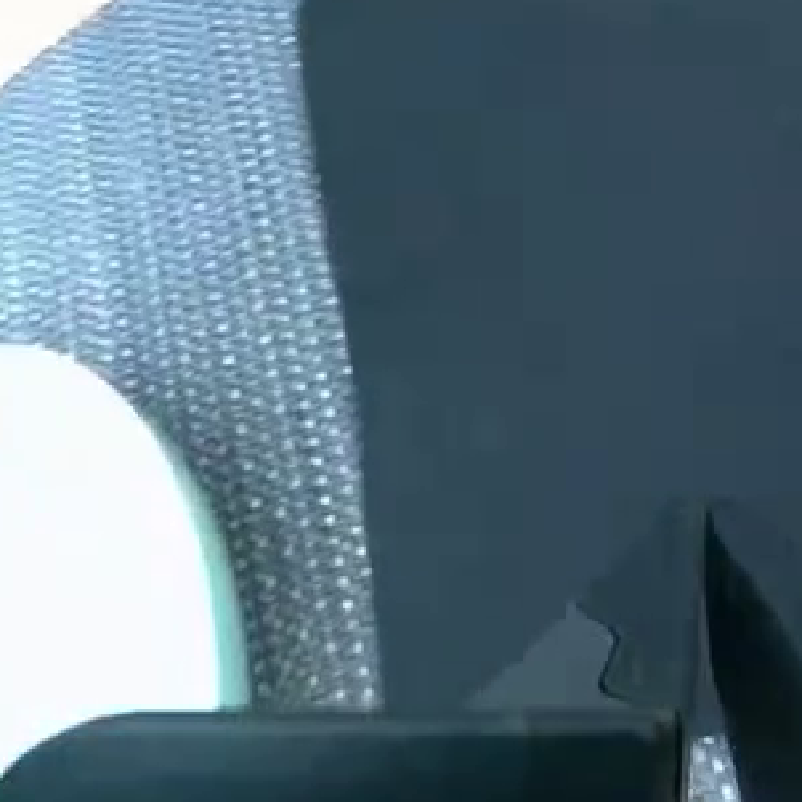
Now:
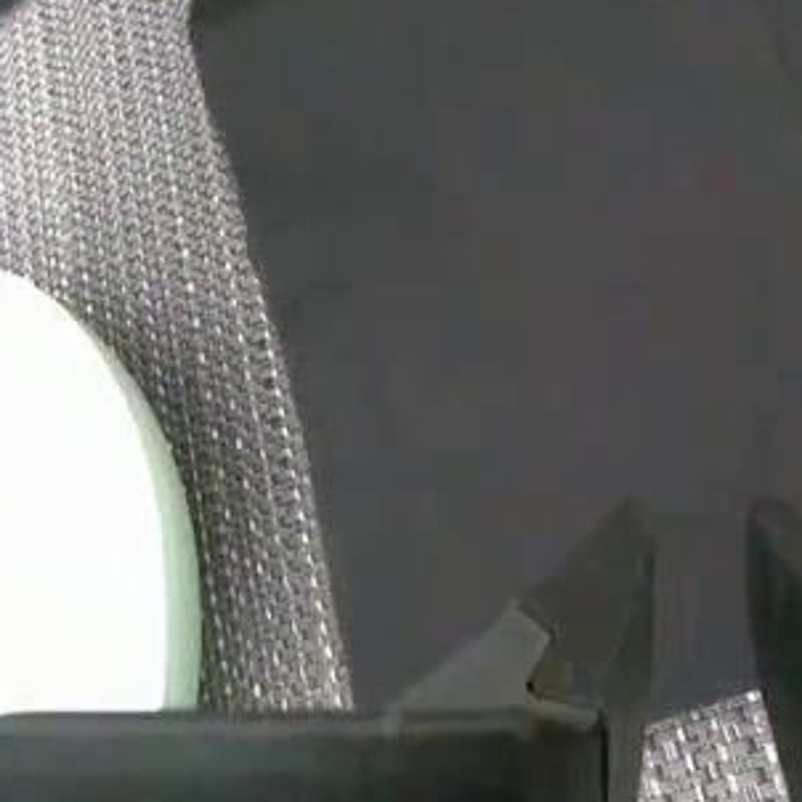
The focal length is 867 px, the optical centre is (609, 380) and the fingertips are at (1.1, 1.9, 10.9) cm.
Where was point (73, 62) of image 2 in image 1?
[114, 144]
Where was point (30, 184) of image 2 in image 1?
[74, 263]
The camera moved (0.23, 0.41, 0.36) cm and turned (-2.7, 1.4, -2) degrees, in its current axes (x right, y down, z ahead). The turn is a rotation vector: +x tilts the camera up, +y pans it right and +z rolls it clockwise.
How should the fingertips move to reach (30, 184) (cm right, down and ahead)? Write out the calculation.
In image 1: (74, 263)
Lens distortion: small
With the camera's turn undone = (74, 263) rotated by (2.7, -1.4, 2) degrees = (45, 199)
Disparity in x = 45 − 30 = 15 px
Pixels from centre = 45 − 609 = -564 px
Depth = (focal length × move right − pixels from centre × move ahead) ÷ disparity = (867 × 0.23 − (-564) × 0.36) ÷ 15 = (199.41 − (-203.04)) ÷ 15 = 402.45 ÷ 15 = 26.8 cm
Right of the camera ≈ -18.1 cm
Down from the camera ≈ -6.1 cm
Offset = (right, down, depth) − fingertips = (-18.1, -6.1, 26.8) − (1.1, 1.9, 10.9) = (-19.2, -8.0, 15.9) cm
If I closed now, would that point be between the fingertips? no
